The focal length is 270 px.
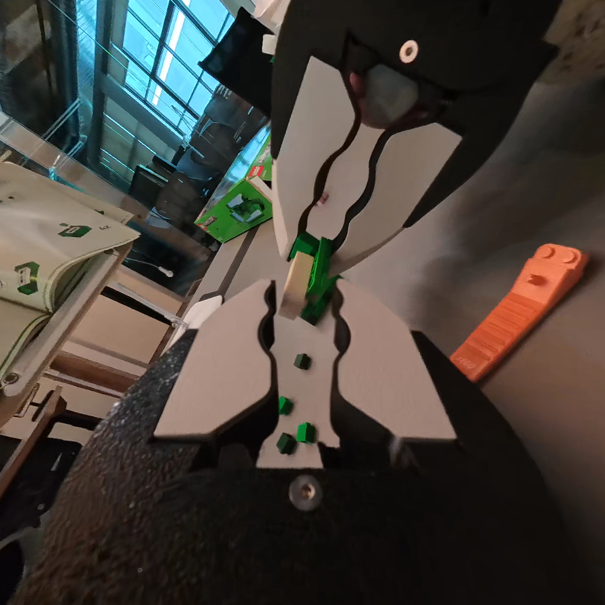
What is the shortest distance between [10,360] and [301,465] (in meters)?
0.34

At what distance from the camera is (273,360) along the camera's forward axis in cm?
8.2

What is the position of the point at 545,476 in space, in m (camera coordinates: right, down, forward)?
(0.084, 0.060, 0.095)

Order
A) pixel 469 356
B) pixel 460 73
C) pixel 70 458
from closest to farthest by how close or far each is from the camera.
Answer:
pixel 460 73
pixel 469 356
pixel 70 458

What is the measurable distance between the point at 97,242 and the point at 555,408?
18.53 inches

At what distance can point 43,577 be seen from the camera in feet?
0.14

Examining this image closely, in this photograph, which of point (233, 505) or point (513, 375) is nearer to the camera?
point (233, 505)

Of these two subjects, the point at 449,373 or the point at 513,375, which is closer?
the point at 449,373

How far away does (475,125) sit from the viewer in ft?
0.34

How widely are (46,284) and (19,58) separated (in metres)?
5.07

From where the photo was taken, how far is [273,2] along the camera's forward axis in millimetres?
460

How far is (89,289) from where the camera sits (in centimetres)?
37.2

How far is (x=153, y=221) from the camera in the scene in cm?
352.2

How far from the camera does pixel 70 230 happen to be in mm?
369

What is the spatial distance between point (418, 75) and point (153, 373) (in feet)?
0.45

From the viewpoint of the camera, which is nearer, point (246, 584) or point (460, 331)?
point (246, 584)

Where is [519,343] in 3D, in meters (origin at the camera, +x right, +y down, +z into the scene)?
(0.095, 0.018, 0.120)

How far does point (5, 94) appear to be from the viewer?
3255mm

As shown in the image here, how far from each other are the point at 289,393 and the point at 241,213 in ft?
1.22

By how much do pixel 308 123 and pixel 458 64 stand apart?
5.7 centimetres

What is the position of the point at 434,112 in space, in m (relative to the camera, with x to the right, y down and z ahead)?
(0.054, -0.078, 0.112)

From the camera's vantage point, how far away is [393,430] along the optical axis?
0.06 m

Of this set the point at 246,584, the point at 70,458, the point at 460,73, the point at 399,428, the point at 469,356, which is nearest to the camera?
the point at 246,584
